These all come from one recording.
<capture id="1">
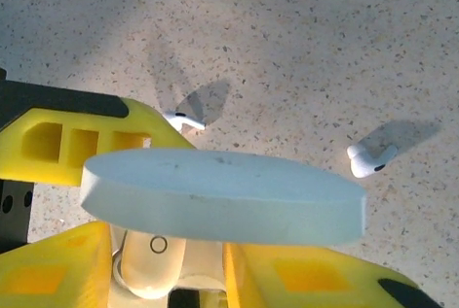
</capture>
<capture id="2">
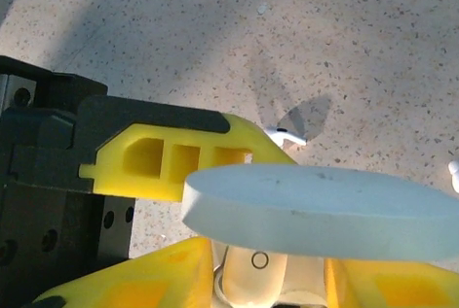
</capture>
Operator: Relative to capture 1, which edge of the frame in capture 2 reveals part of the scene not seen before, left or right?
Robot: left
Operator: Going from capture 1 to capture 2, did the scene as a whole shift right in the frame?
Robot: yes
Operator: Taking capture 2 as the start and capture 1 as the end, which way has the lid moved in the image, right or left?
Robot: left
